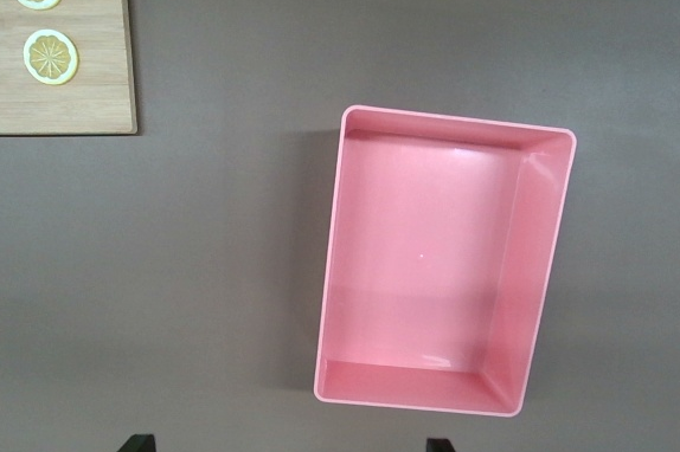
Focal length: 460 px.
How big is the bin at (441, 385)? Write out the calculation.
Physical span ≈ 32.2 cm
Opposite edges: (427, 409), (460, 118)
Apparent span = √((460 − 427)² + (409 − 118)²) = 293 px
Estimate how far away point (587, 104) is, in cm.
54.8
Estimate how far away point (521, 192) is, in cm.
55.8
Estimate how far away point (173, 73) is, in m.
0.536
